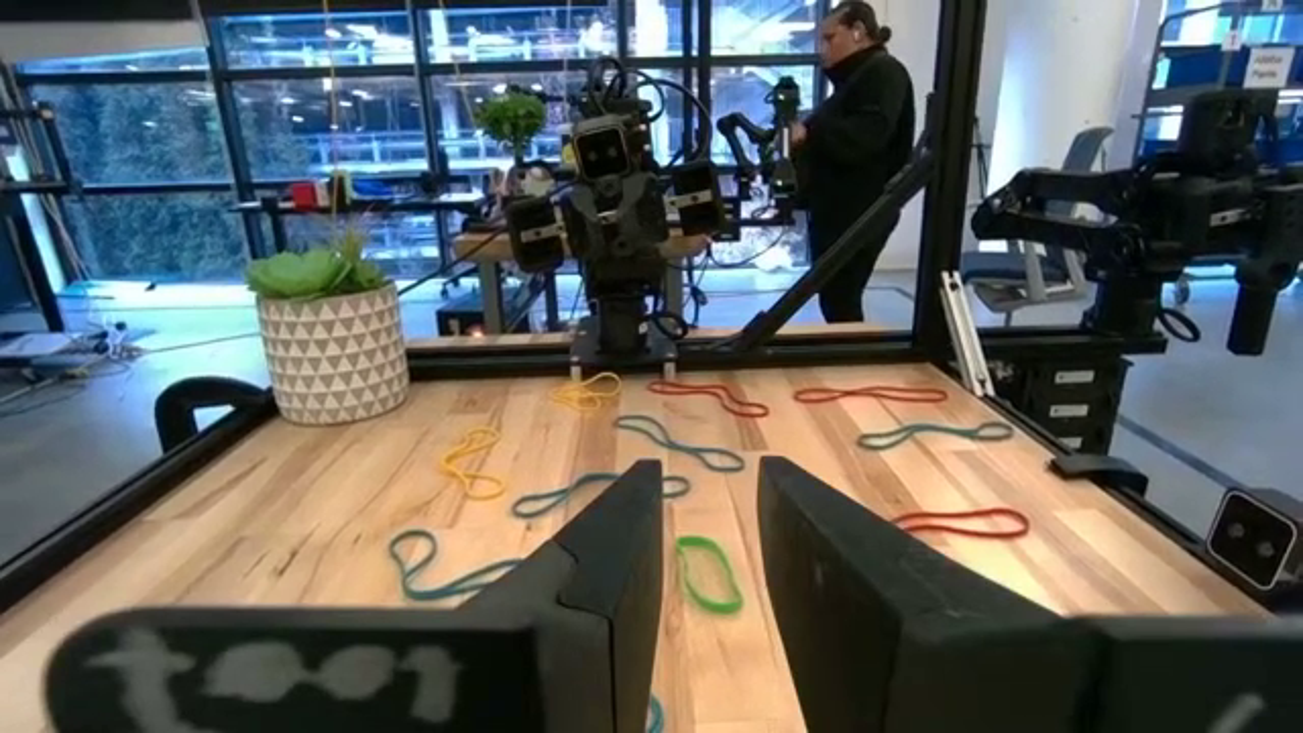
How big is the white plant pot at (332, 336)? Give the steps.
True span: about 12.2 cm
Edges: (327, 298), (344, 421)
Span in the image = sqrt((344 - 327)^2 + (421 - 298)^2) = 124 px
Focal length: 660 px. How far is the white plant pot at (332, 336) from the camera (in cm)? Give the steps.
Distance = focal length * true span / span in the image = 660 * 12.2 / 124 = 64.9 cm
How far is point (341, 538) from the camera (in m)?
0.455
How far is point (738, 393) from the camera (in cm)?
70.4
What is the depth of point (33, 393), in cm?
319.6
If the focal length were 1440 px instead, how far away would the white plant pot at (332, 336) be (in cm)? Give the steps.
Distance = focal length * true span / span in the image = 1440 * 12.2 / 124 = 141.7 cm
